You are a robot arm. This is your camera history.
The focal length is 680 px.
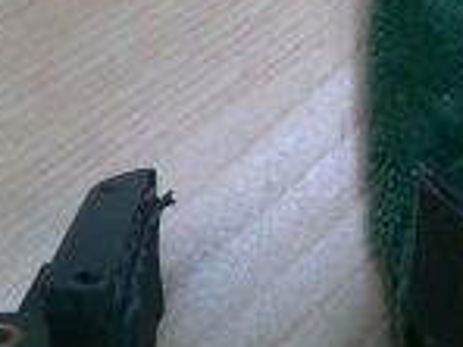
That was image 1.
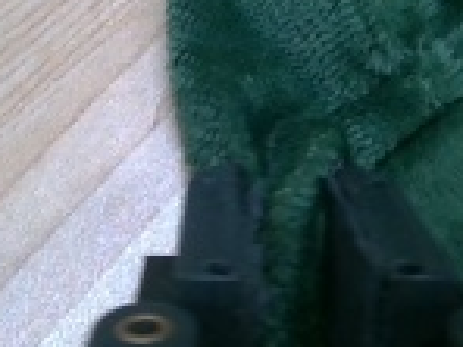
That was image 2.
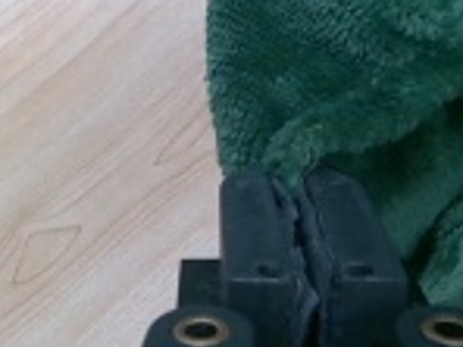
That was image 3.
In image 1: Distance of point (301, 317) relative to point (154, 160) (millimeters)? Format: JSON {"result_mm": 40}
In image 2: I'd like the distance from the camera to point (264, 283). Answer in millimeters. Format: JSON {"result_mm": 87}
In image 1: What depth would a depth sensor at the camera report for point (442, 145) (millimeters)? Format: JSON {"result_mm": 120}
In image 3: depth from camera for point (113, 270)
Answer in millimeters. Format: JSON {"result_mm": 245}
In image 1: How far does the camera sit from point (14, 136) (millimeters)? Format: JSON {"result_mm": 129}
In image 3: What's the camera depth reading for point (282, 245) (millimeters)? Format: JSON {"result_mm": 84}
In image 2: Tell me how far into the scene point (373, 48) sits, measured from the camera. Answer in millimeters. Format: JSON {"result_mm": 97}
